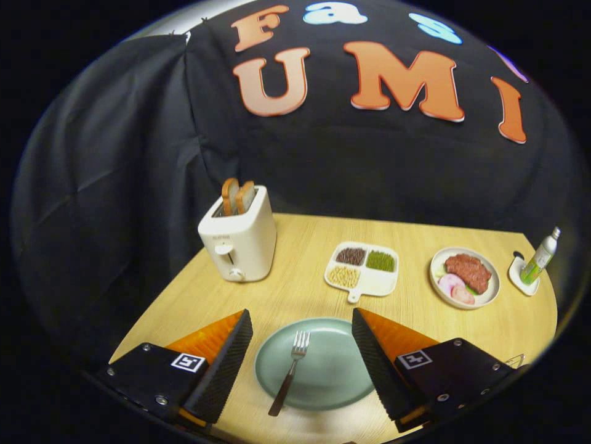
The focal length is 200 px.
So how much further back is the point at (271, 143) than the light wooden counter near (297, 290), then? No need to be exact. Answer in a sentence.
The depth gap between the light wooden counter near (297, 290) and the farther point at (271, 143) is 11 inches.
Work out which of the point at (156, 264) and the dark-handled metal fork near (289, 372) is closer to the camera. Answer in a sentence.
Looking at the point at (156, 264) and the dark-handled metal fork near (289, 372), the camera sits closer to the dark-handled metal fork near (289, 372).
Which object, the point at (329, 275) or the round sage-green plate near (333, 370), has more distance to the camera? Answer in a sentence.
Given the point at (329, 275) and the round sage-green plate near (333, 370), the farther one from the lens is the point at (329, 275).
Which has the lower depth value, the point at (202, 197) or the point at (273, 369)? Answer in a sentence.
Of the point at (202, 197) and the point at (273, 369), the camera is closer to the point at (273, 369).
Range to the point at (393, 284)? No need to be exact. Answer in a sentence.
The camera is separated from the point at (393, 284) by 15 inches.
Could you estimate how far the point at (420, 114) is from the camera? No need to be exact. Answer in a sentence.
The point at (420, 114) has a depth from the camera of 17 inches.
